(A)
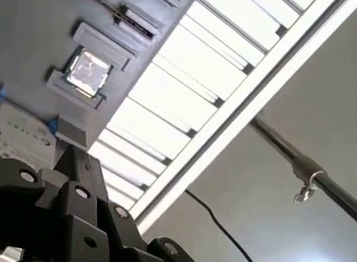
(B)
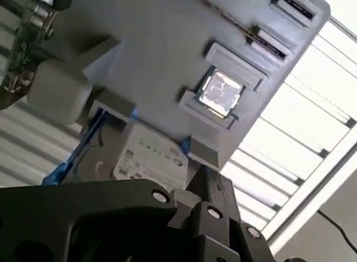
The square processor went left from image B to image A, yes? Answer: yes
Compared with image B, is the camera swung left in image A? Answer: no
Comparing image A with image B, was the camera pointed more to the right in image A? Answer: yes
